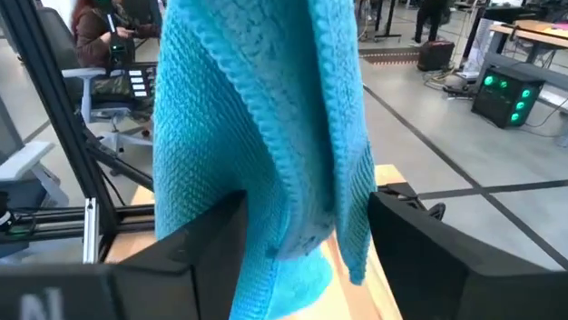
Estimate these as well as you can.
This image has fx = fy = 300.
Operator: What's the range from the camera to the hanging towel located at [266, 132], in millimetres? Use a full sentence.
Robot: From where the picture was taken, the hanging towel located at [266, 132] is about 84 mm away.
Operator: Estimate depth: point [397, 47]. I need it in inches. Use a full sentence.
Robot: Point [397, 47] has a depth from the camera of 194.8 in.
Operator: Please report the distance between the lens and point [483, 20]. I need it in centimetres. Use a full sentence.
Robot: Looking through the camera, point [483, 20] is about 339.1 cm away.
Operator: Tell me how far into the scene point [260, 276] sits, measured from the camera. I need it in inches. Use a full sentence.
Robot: From where the picture was taken, point [260, 276] is about 4.5 in away.
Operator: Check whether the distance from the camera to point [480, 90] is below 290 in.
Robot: Yes.
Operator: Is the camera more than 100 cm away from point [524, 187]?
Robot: Yes.
